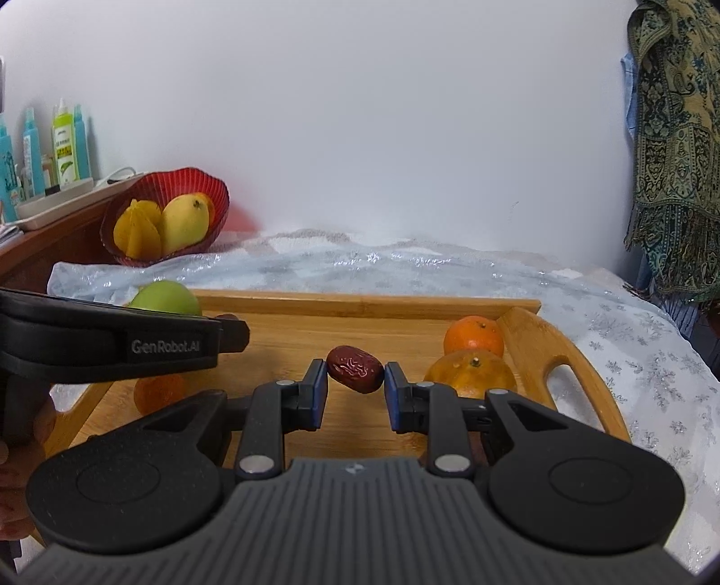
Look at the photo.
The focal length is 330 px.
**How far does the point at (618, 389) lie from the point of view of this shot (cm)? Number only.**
19.8

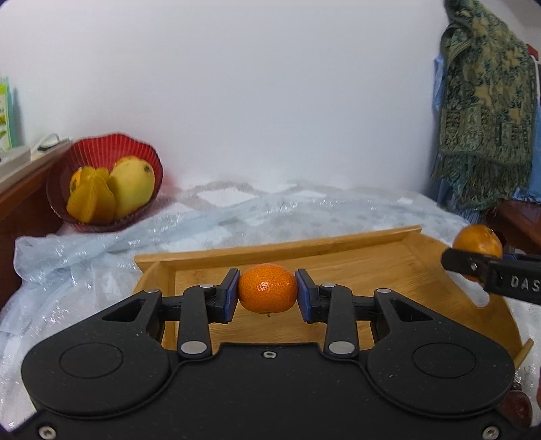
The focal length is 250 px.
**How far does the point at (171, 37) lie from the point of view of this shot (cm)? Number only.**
39.2

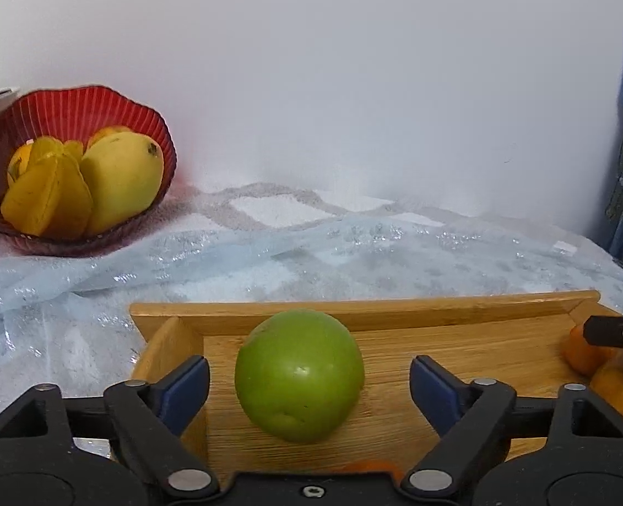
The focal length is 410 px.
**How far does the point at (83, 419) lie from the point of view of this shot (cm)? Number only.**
8.5

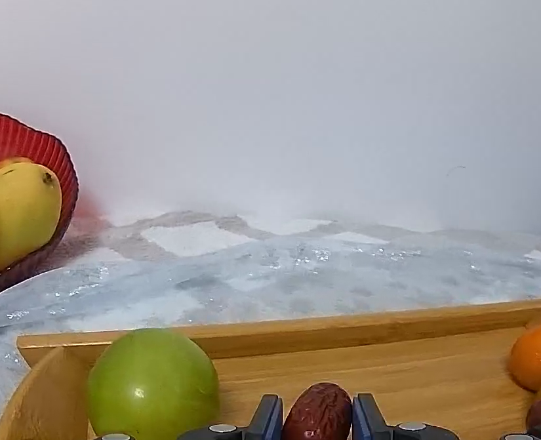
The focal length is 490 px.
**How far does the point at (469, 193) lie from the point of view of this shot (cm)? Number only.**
63.0

